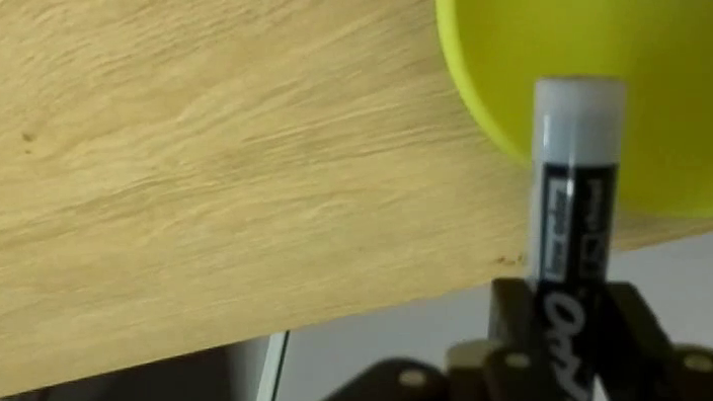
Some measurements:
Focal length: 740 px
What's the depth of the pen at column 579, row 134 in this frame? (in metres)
0.15
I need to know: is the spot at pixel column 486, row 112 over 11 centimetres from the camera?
yes
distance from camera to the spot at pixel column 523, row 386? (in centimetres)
12
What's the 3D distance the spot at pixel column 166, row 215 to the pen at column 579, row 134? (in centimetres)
29
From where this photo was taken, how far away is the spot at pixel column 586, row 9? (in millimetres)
259
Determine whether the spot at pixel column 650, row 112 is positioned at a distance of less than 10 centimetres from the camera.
no
